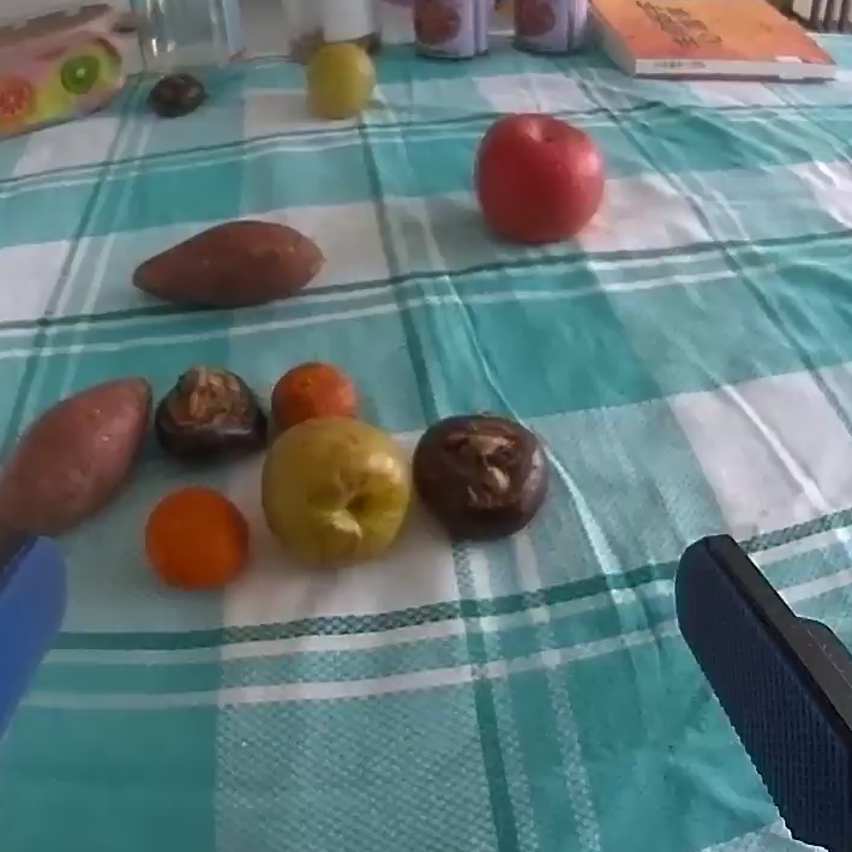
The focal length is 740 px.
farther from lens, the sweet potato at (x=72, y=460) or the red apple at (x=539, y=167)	red apple
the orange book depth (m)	0.544
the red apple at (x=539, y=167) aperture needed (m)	0.065
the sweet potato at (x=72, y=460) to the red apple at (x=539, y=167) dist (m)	0.242
